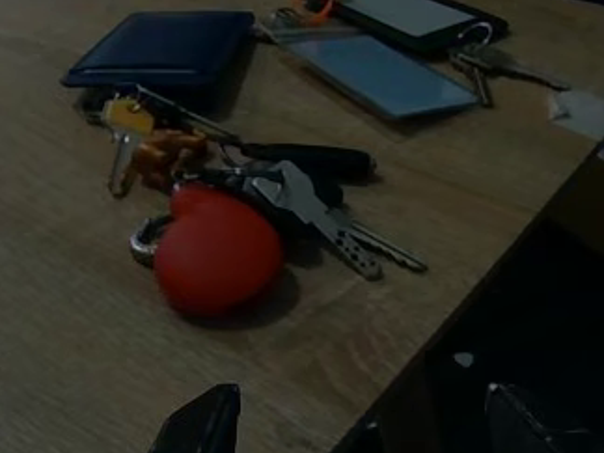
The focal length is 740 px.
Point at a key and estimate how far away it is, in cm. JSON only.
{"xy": [291, 194], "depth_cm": 27.1}
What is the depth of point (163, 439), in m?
0.090
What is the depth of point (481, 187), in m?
0.302
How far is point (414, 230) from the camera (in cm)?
27.9
